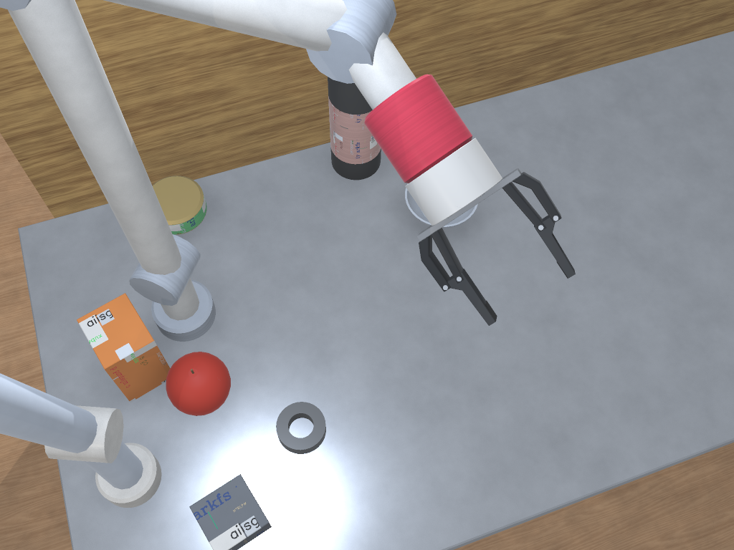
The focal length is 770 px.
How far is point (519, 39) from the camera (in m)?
1.48
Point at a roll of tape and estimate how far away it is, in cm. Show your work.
Location: (294, 415)
Endpoints: (301, 402), (301, 453)
Span in the image = 453 - 402 = 51 px
True span ≈ 6.5 cm
Distance from the camera = focal length · true span / span in the image = 770 · 6.5 / 51 = 98.1 cm
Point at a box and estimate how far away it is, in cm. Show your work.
Location: (230, 515)
Endpoints: (203, 532), (256, 501)
Span in the image = √((256 - 203)² + (532 - 501)²) = 61 px
True span ≈ 6.9 cm
Distance from the camera = focal length · true span / span in the image = 770 · 6.9 / 61 = 87.1 cm
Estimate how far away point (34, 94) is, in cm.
119.0
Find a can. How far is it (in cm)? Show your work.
Location: (180, 203)
Endpoints: (172, 176), (194, 228)
Span in the image = √((194 - 172)² + (228 - 176)²) = 56 px
True span ≈ 8.6 cm
Distance from the camera = focal length · true span / span in the image = 770 · 8.6 / 56 = 118.2 cm
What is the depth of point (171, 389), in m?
0.93
